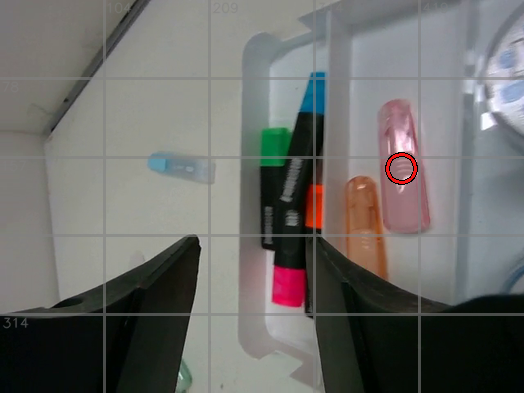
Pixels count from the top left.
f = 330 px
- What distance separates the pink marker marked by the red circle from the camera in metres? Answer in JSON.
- {"value_m": 0.205}
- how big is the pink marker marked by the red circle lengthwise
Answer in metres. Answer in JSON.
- {"value_m": 0.087}
